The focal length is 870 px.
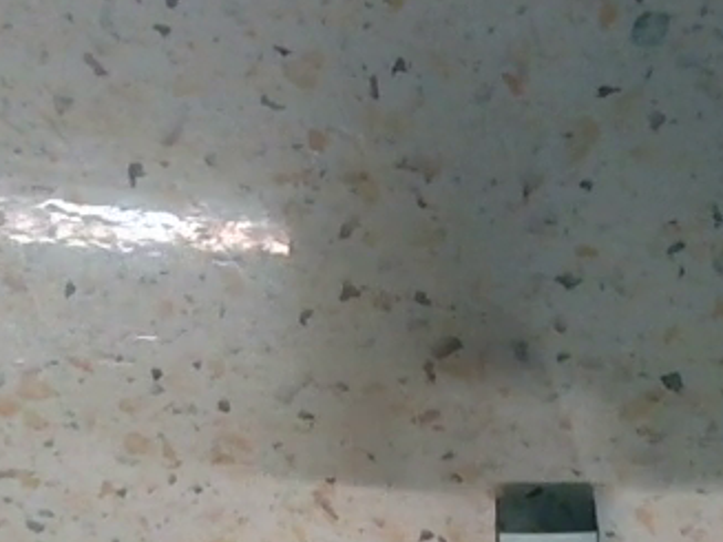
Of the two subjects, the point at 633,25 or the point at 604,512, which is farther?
the point at 604,512

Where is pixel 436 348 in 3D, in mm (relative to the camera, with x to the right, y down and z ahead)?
(9, 9, 97)

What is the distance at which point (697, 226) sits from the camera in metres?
0.086

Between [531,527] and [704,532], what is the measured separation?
2.2cm

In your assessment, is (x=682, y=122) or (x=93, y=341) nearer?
(x=682, y=122)

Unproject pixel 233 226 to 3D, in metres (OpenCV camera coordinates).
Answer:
(-0.013, -0.005, 0.095)

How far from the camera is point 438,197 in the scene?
0.089 m

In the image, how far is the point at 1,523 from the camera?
0.120m

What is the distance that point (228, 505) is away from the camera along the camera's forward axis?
113mm

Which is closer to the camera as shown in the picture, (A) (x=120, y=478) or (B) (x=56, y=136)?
(B) (x=56, y=136)

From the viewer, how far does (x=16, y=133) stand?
94 millimetres

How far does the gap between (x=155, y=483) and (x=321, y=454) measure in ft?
0.073

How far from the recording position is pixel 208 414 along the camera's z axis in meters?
0.107

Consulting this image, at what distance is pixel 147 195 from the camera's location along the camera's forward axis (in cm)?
9.5

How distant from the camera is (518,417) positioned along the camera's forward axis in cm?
10.0

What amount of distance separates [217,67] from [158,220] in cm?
1.8

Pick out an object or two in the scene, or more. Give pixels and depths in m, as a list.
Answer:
- speckled table [668,94]: 0.080 m

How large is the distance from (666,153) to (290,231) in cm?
4.0
